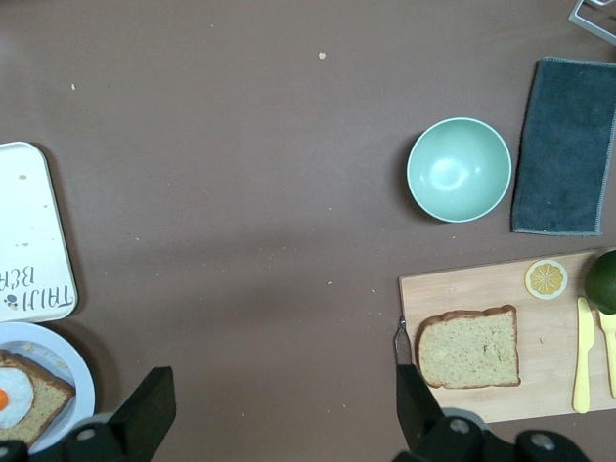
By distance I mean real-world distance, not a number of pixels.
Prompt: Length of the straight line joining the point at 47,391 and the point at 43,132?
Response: It's about 15.1 in.

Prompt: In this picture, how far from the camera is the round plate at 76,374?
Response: The camera is 21.9 in from the round plate at 76,374.

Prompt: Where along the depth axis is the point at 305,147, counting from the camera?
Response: It's roughly 21.2 in from the lens.

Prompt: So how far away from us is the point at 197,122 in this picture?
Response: Depth: 21.2 in.

